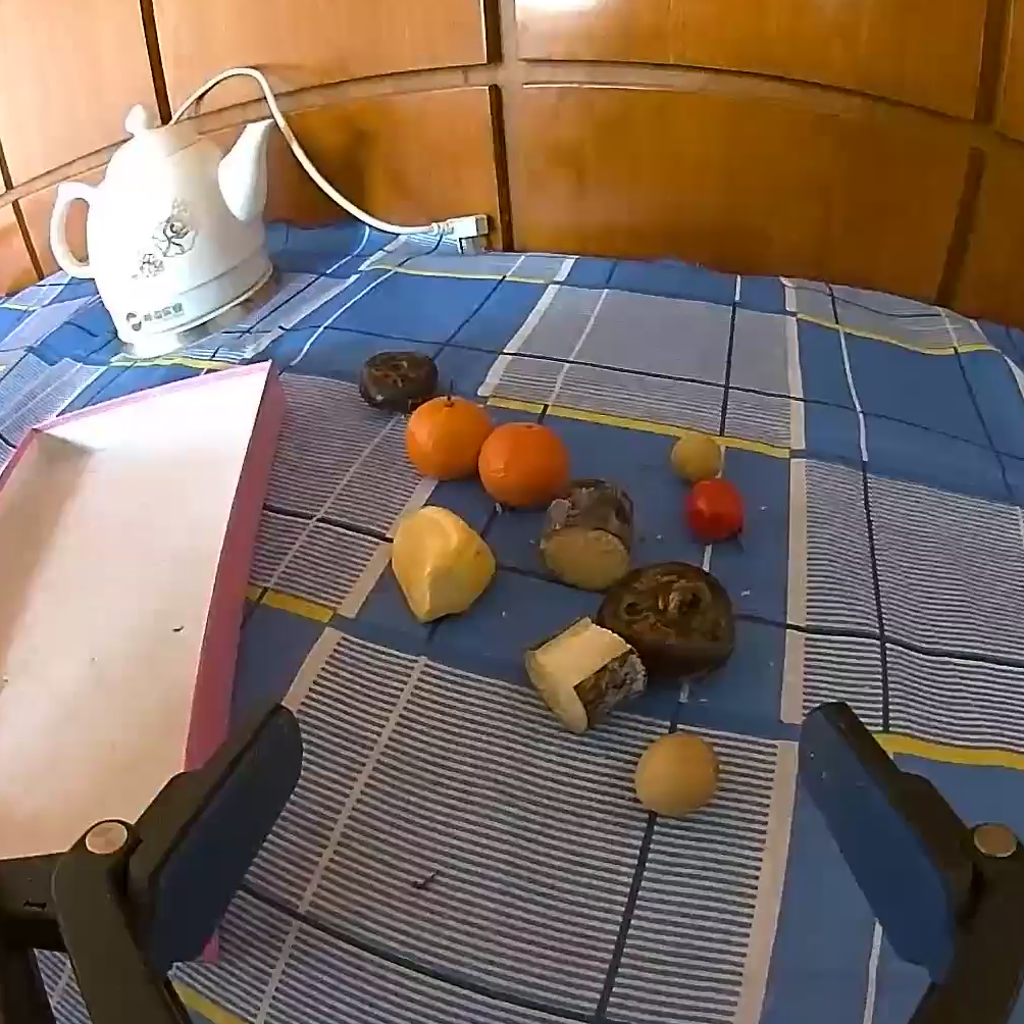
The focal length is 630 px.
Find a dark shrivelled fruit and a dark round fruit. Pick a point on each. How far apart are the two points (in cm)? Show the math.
Dark shrivelled fruit: pixel (668, 620), depth ≈ 21.1 cm
Dark round fruit: pixel (398, 379), depth ≈ 32.3 cm
Offset in the image plane ≈ 16.4 cm
Depth offset = 32.3 - 21.1 = 11.2 cm
Distance = √(offset in the image plane² + depth offset²) = √(16.4² + 11.2²) = 19.9 cm
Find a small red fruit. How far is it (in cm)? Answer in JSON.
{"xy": [714, 508], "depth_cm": 26.0}
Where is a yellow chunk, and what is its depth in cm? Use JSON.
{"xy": [442, 563], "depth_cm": 22.4}
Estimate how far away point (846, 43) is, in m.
0.324
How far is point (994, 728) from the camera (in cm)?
19.0
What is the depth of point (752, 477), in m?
0.296
